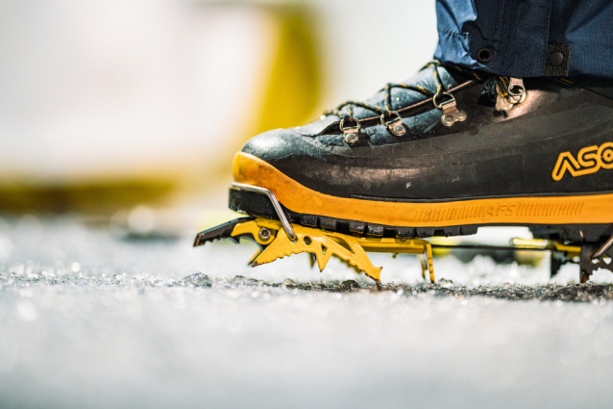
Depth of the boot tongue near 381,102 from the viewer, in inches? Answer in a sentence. In camera coordinates, the boot tongue near 381,102 has a depth of 18.2 inches.
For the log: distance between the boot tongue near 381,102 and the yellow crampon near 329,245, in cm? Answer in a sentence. In the real scene, the boot tongue near 381,102 and the yellow crampon near 329,245 are separated by 10.9 centimeters, point to point.
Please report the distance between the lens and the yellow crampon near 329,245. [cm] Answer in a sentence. In camera coordinates, the yellow crampon near 329,245 has a depth of 43.4 centimeters.
